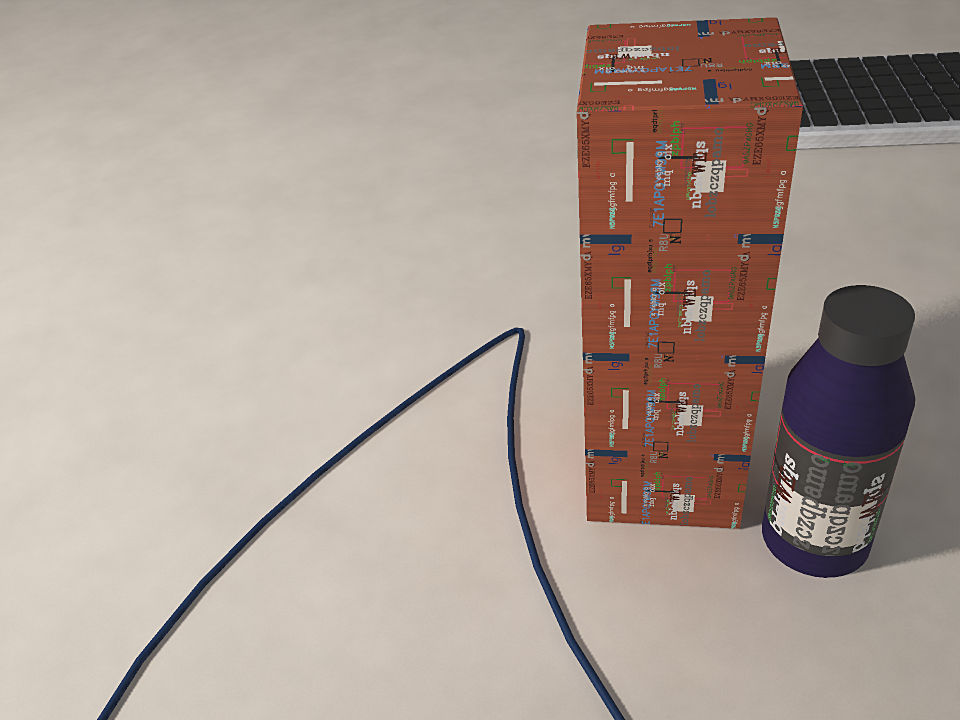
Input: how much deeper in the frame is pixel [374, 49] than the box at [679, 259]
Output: 0.565 meters.
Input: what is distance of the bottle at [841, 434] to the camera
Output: 0.326 meters.
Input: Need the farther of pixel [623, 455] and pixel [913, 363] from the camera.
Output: Pixel [913, 363].
